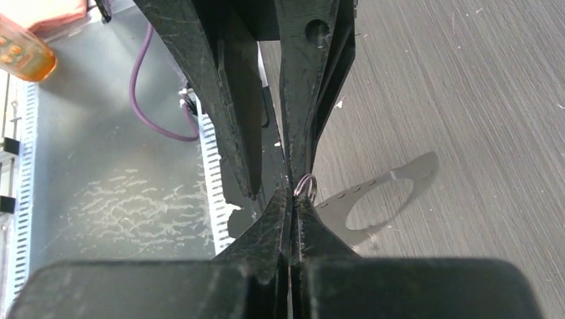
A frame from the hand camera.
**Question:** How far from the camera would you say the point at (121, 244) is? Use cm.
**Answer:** 57.2cm.

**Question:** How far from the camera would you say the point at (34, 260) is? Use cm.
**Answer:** 61.5cm.

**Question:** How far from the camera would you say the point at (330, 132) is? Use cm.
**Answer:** 52.6cm.

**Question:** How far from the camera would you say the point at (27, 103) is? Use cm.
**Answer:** 73.8cm.

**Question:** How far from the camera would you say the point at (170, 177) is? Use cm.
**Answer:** 58.2cm.

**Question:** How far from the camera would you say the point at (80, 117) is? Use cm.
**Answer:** 68.0cm.

